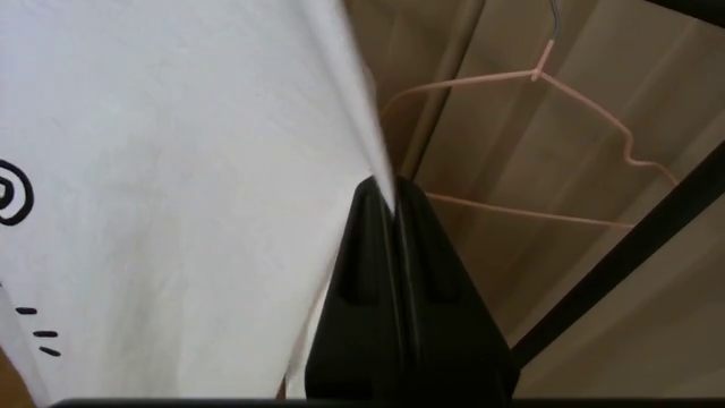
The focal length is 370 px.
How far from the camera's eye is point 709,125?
0.49 metres

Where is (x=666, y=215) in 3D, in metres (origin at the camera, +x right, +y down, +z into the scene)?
(0.199, 0.008, 0.231)

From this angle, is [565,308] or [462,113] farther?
[462,113]

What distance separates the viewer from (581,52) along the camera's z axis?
575mm

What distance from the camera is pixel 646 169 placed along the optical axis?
559 millimetres

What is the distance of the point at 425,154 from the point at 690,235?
509 mm

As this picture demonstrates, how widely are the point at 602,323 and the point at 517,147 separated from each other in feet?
1.27

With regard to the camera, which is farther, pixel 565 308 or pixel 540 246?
pixel 540 246

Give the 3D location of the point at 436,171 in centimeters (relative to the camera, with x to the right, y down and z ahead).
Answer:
(18.6, -7.7, 87.2)

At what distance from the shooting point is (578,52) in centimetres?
57.9

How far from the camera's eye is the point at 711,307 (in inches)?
22.17

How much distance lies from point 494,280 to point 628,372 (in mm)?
305

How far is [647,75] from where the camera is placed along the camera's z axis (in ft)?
1.71

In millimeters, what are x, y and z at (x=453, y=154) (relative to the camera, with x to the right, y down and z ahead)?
(213, -110, 821)

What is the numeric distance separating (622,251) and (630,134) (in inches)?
16.00

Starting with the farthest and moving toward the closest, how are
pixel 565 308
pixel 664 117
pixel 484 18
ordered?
pixel 484 18, pixel 664 117, pixel 565 308

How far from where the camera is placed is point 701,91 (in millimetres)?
482

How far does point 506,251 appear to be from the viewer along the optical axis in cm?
80.8

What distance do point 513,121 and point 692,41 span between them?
0.27m

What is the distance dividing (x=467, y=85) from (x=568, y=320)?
0.56 metres

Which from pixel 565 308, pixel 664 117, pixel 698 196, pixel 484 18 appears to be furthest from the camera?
pixel 484 18

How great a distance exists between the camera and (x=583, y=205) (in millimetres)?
652

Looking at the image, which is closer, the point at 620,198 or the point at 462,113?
the point at 620,198
